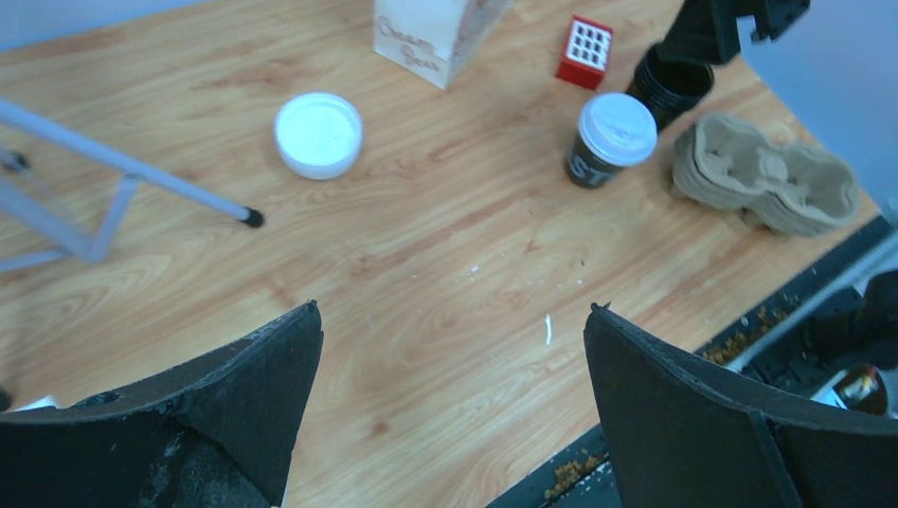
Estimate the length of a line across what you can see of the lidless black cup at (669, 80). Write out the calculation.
True span ≈ 8.4 cm
Edge pixels: (646, 53), (692, 107)
Apparent span = √((692 - 646)² + (107 - 53)²) = 71 px
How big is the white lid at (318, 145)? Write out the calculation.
True span ≈ 9.7 cm
Edge pixels: (318, 92), (318, 179)
Apparent span = 179 - 92 = 87 px
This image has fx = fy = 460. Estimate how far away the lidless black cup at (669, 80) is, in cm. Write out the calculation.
Depth = focal length × true span / apparent span = 460 × 8.4 / 71 = 54.4 cm
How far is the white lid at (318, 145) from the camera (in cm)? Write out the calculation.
Depth = focal length × true span / apparent span = 460 × 9.7 / 87 = 51.3 cm
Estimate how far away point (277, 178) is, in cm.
52.6
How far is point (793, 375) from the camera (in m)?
0.537
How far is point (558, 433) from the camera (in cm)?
47.6
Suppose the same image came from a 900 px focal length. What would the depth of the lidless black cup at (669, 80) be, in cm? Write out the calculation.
Depth = focal length × true span / apparent span = 900 × 8.4 / 71 = 106.5 cm
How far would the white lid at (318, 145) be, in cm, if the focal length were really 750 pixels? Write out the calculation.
Depth = focal length × true span / apparent span = 750 × 9.7 / 87 = 83.6 cm
